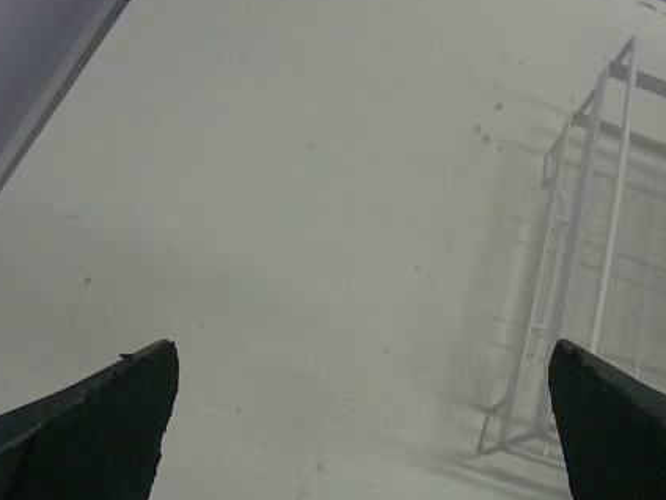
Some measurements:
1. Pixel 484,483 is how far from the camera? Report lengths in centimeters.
38.3
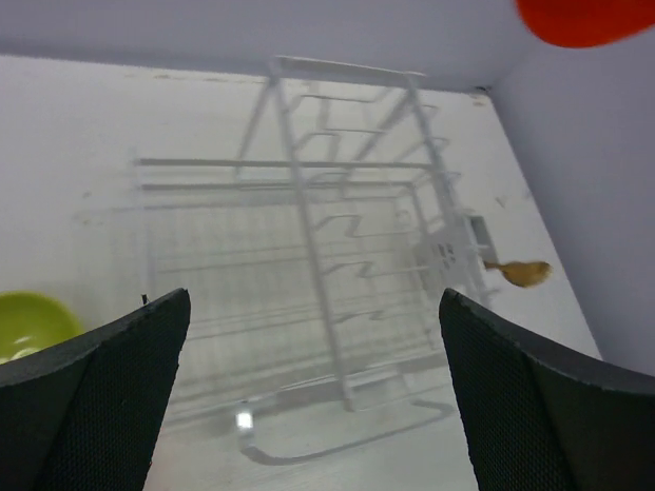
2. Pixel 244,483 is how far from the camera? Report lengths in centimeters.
44.7
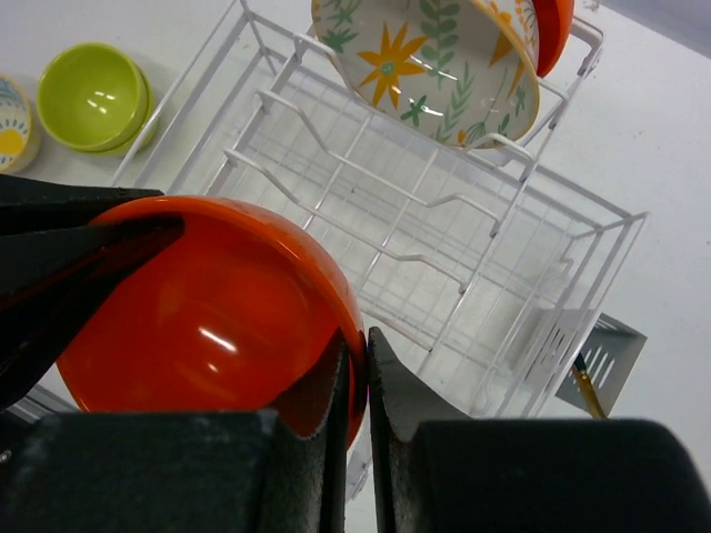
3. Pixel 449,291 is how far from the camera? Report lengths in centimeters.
48.0
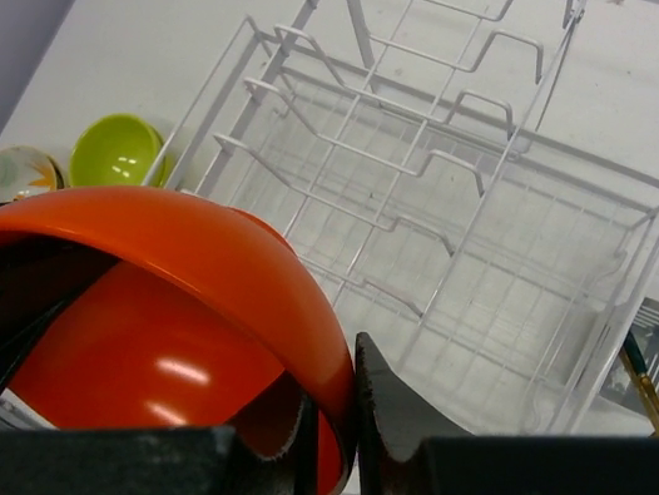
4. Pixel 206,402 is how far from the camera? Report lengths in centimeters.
17.4
